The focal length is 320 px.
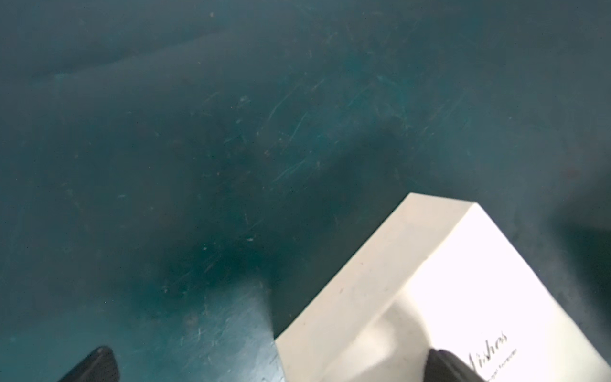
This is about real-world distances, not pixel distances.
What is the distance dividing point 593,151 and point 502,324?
0.096 metres

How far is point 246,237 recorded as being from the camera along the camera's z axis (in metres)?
0.119

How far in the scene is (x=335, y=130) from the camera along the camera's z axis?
0.409 feet

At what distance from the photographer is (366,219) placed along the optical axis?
0.129 meters

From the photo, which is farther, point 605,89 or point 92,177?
point 605,89

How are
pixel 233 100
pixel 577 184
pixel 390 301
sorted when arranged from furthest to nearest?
pixel 577 184
pixel 233 100
pixel 390 301

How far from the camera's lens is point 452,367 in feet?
0.292

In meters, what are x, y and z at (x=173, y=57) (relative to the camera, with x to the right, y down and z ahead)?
(-0.047, -0.045, 0.110)

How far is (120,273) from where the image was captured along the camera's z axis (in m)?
0.110

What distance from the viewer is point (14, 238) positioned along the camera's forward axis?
10.1 centimetres

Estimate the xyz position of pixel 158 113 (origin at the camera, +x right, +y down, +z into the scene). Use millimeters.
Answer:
(-53, -26, 110)

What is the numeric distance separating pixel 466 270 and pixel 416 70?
7.3 centimetres

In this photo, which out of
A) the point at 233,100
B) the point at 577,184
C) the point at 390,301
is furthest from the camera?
the point at 577,184

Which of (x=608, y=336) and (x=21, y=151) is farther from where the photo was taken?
(x=608, y=336)

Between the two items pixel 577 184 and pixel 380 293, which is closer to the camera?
pixel 380 293

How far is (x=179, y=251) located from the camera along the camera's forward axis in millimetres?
114

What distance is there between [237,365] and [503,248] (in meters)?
0.099

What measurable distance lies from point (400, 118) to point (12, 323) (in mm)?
159

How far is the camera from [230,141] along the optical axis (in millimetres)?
116

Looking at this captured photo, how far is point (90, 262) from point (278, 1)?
0.367ft

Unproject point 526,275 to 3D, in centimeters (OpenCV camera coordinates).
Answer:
(6.6, 2.4, 10.4)

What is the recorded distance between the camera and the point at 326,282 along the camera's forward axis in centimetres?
12.7

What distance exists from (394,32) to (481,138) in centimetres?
5.4
